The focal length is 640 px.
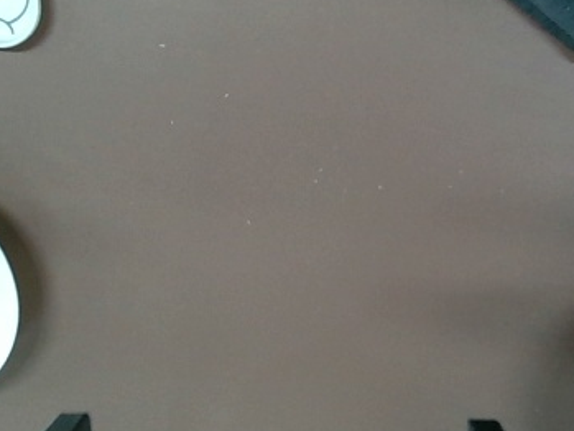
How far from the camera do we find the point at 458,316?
1.876 feet

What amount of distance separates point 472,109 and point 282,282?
0.737ft

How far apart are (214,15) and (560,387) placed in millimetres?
455

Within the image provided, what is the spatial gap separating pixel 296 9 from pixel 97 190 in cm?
23.3

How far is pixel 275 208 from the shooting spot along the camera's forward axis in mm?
559

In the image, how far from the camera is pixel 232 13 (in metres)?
0.52

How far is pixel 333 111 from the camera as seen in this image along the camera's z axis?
531 millimetres

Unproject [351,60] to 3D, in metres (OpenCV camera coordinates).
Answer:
(0.053, -0.128, 0.518)

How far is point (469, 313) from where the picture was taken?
0.57m

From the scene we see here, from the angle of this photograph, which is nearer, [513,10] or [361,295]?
[513,10]

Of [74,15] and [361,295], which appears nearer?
[74,15]

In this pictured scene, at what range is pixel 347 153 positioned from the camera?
54.0cm

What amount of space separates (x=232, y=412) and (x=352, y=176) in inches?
10.14

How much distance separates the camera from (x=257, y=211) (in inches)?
22.10

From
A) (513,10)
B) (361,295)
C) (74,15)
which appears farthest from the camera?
(361,295)

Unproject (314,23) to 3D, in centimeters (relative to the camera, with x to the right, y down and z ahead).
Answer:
(2.3, -15.5, 51.3)

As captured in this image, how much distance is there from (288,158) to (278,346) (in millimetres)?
177

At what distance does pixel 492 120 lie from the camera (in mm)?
521

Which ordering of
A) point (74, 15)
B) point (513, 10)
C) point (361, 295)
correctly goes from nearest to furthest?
point (513, 10), point (74, 15), point (361, 295)

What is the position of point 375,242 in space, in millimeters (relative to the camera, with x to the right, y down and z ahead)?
(79, 24, 559)

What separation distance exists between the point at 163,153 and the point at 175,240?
79mm

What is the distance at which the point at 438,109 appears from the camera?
1.714 feet

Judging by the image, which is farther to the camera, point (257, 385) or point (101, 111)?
point (257, 385)
